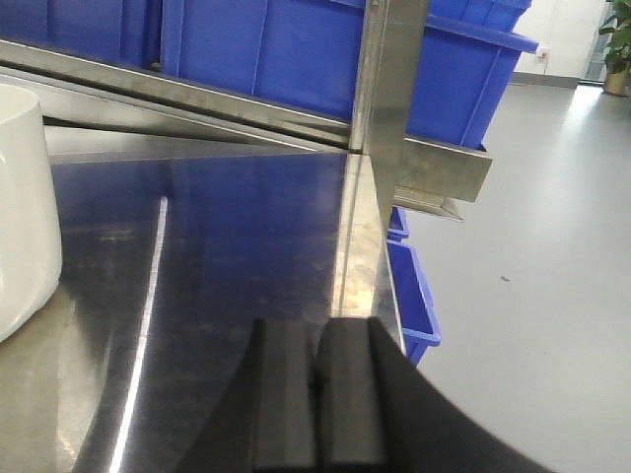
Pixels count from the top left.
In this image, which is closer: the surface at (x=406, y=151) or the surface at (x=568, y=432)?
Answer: The surface at (x=406, y=151)
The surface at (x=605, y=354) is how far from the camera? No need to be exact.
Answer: 172 cm
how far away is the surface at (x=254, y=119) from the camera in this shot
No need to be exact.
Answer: 62 cm
